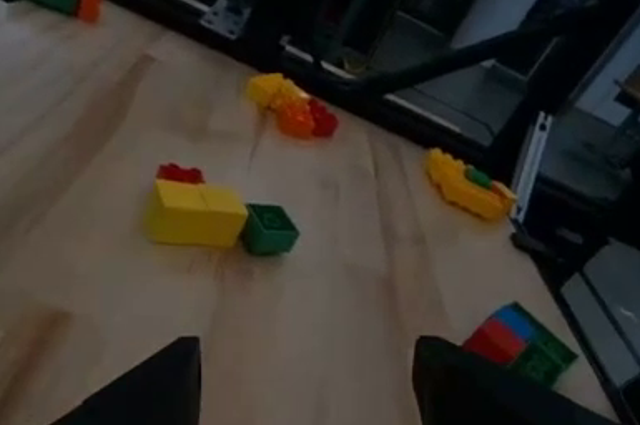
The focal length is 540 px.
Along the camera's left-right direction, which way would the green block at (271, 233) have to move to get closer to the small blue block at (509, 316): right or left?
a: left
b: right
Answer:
b
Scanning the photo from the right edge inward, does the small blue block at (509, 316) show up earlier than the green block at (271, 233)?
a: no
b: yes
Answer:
b
